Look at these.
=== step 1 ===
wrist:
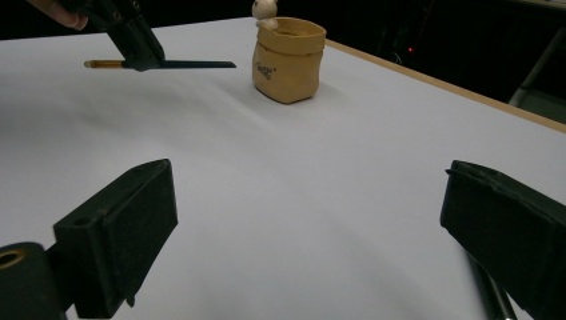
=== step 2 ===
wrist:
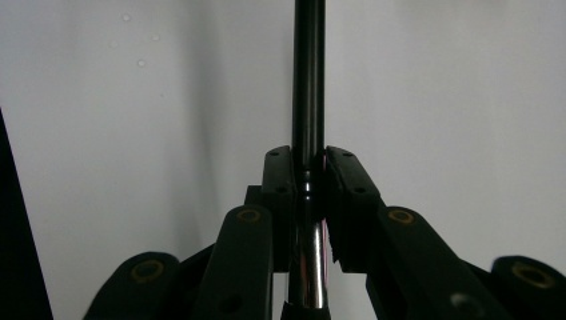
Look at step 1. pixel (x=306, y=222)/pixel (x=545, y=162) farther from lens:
pixel (x=545, y=162)
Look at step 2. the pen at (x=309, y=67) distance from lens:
0.090 m
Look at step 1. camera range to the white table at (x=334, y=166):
0.254 m
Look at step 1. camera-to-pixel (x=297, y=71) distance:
0.313 m
